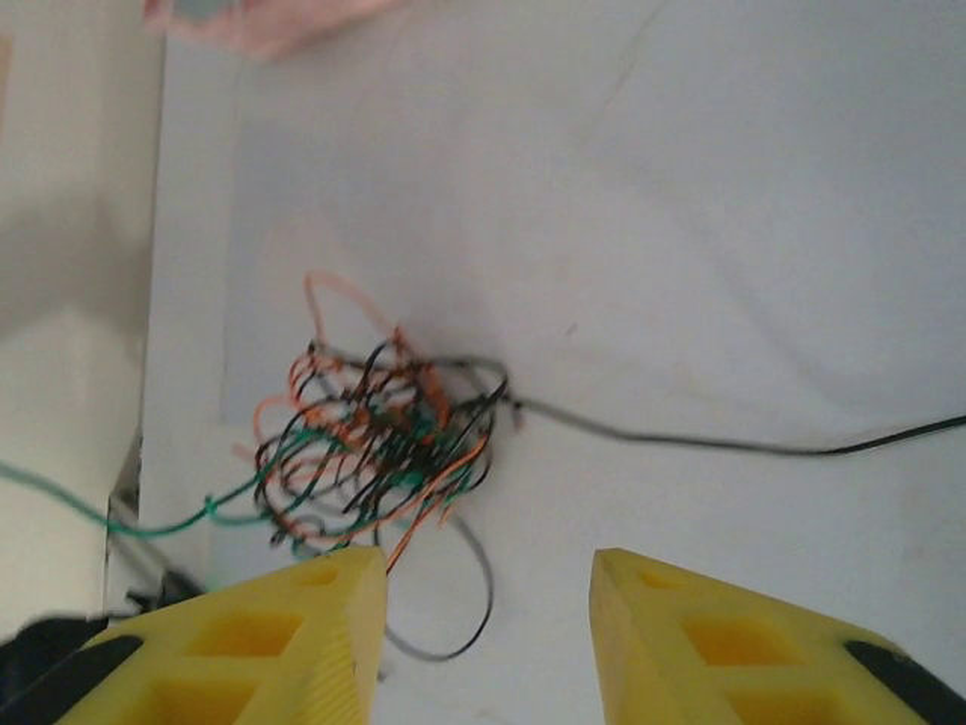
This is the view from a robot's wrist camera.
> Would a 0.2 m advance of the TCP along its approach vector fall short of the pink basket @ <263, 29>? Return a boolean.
true
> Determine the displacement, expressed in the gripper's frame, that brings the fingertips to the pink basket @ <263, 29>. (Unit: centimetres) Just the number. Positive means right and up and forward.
-14.3, 9.3, 35.9
